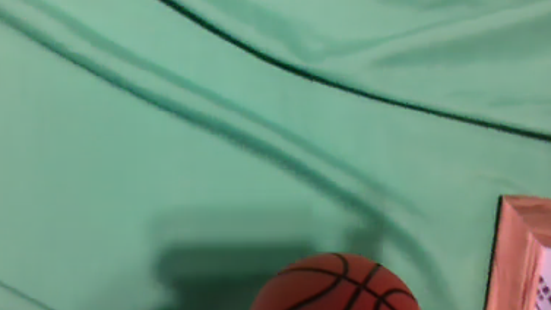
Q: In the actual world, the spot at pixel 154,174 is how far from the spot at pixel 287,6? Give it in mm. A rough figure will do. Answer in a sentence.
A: The spot at pixel 154,174 and the spot at pixel 287,6 sit about 133mm from each other.
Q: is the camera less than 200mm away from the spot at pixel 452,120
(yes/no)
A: No
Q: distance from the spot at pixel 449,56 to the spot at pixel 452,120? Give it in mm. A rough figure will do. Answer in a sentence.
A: A string stretched from the spot at pixel 449,56 to the spot at pixel 452,120 would measure 42mm.
